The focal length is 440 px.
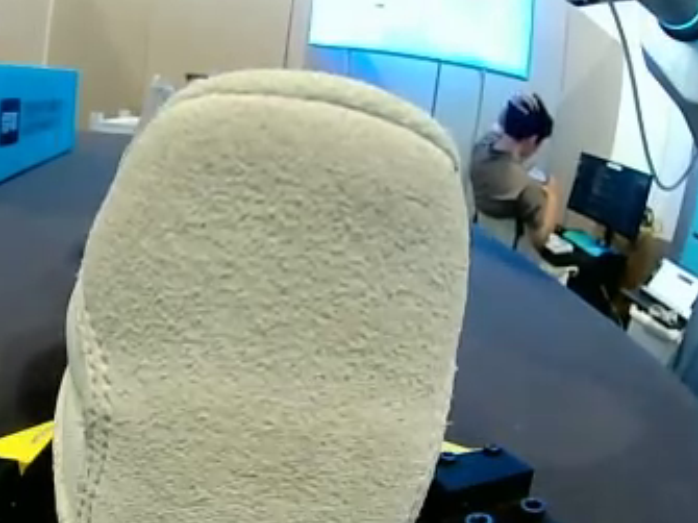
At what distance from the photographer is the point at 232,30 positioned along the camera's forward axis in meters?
2.068

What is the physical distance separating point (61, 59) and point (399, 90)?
6.379 ft

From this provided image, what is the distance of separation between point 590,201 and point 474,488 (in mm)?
2804

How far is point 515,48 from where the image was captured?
1.558 meters

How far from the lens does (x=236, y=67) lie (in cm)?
214.2

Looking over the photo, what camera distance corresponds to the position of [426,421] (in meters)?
0.062

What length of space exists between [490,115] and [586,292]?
3.215 feet

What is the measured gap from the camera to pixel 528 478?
0.076 m

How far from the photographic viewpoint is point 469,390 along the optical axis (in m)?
0.228

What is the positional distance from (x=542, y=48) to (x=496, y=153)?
0.973 m

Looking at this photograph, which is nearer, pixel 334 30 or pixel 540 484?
pixel 540 484

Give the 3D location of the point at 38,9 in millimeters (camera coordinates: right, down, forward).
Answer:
(-1705, -1540, 1802)

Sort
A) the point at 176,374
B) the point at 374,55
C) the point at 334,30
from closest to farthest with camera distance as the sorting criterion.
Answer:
the point at 176,374 < the point at 334,30 < the point at 374,55

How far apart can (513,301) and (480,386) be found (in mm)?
162

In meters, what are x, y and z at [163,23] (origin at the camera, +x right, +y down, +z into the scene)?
(-0.932, -1.319, 2.003)

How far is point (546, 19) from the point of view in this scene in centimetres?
216.0

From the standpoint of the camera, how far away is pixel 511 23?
153.8 centimetres

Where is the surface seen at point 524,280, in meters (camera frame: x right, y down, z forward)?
(0.187, 0.019, 0.440)

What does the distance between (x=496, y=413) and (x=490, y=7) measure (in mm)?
1820

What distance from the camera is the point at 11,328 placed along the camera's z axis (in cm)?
16.8

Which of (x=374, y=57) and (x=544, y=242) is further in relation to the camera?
(x=374, y=57)

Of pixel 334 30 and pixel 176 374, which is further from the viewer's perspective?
pixel 334 30

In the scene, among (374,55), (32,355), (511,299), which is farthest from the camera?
(374,55)
